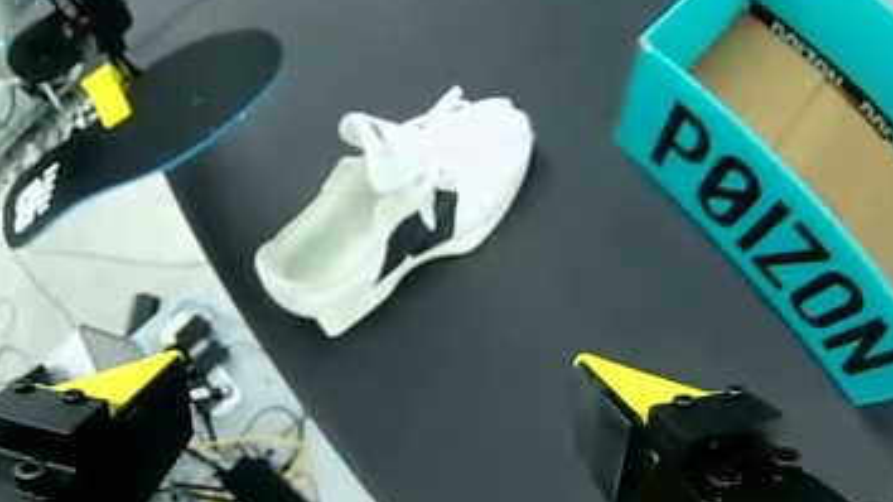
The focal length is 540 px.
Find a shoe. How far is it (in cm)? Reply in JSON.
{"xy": [425, 187], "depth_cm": 44.4}
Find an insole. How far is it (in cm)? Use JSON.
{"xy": [195, 92], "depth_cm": 34.2}
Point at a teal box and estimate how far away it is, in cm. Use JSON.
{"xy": [712, 147], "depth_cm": 37.7}
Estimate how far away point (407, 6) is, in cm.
66.2
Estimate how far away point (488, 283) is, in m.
0.490
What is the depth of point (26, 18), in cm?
36.0
